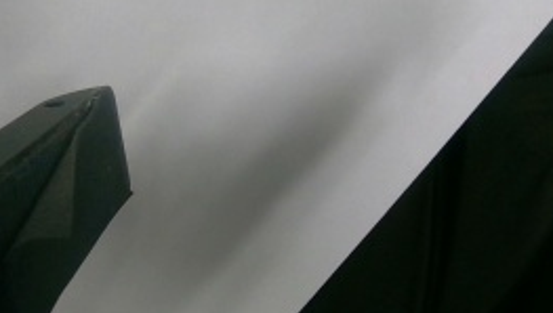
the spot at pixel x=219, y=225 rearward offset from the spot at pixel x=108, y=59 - 2 centimetres.
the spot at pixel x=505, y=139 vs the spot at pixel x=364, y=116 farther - The spot at pixel x=505, y=139.
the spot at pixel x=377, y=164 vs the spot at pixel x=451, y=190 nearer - The spot at pixel x=377, y=164.
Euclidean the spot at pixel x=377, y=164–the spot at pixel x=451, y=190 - 8 centimetres.
